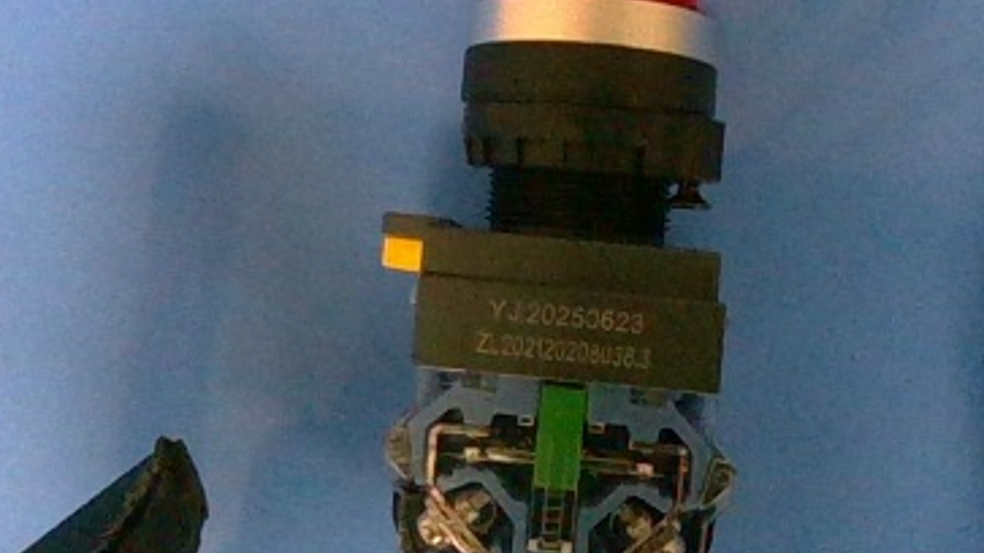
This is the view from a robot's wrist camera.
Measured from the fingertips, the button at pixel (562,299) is 0.7 inches away.
